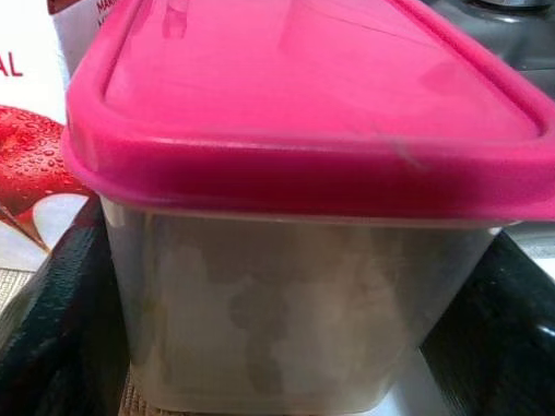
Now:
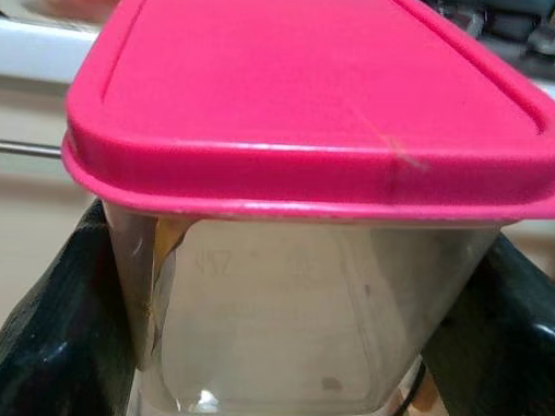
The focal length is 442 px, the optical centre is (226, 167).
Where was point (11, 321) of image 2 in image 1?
on the gripper
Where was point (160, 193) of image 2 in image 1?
moved
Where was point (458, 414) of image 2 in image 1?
on the gripper
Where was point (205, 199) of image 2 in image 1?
moved
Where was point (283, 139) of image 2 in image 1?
moved
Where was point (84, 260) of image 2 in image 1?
on the gripper
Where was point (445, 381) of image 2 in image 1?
on the gripper
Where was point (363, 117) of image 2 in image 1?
moved
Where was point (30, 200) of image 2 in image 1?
out of view
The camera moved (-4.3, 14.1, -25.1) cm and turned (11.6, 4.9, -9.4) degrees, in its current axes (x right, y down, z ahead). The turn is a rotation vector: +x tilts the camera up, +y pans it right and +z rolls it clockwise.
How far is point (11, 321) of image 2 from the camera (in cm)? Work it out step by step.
Same point in image 1: it moves with the camera, so can't triangulate
Depth: about 6.1 cm
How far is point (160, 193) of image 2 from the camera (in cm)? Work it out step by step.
Same point in image 1: it moved, so can't triangulate
Depth: about 5.4 cm
